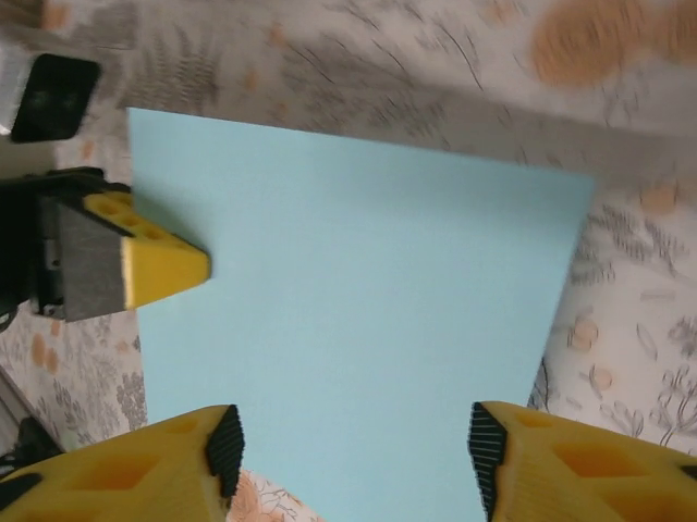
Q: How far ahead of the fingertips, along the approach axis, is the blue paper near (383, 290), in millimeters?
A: I'd say 87 mm.
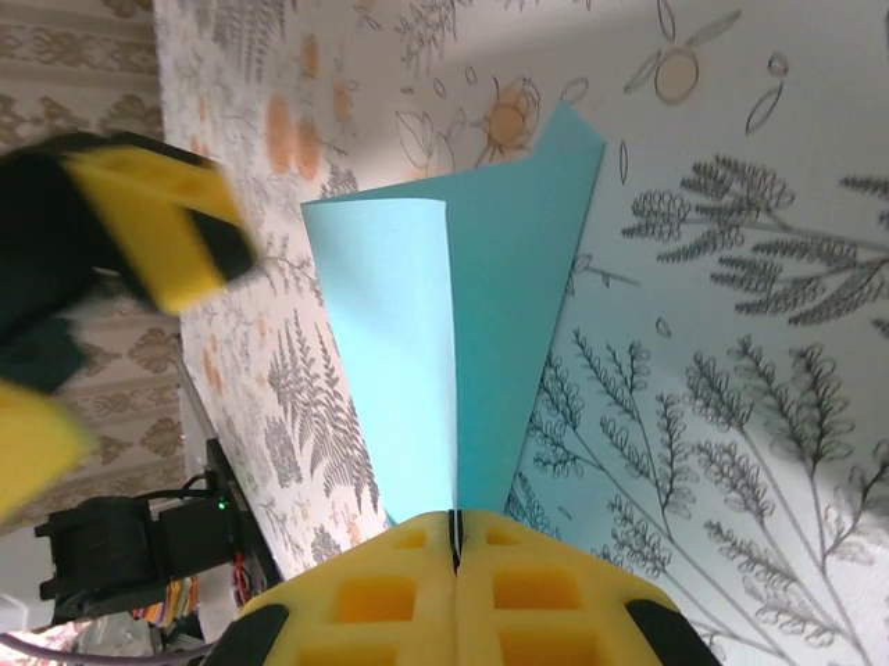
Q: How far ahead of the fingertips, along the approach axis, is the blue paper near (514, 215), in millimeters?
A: I'd say 50 mm.
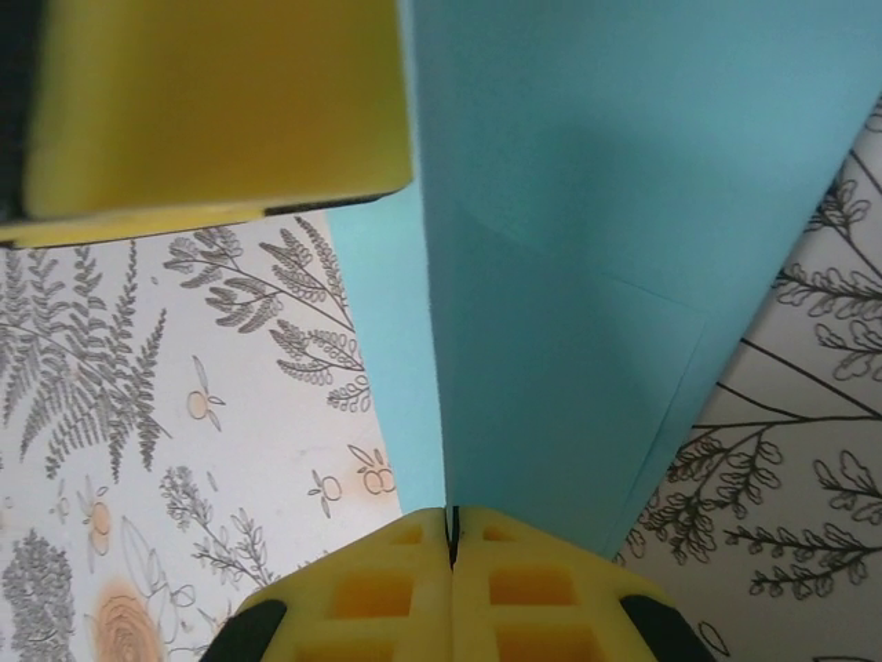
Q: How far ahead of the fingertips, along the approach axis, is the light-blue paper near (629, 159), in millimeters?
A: I'd say 21 mm.
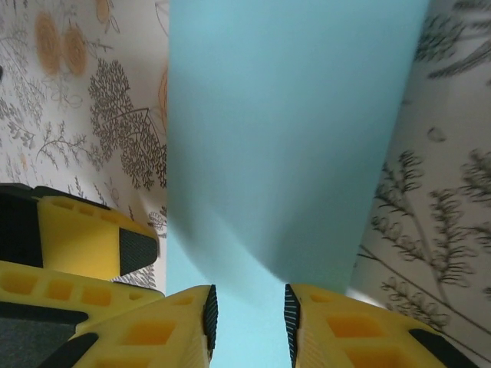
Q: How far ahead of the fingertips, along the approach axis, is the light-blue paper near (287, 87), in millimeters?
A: I'd say 33 mm.
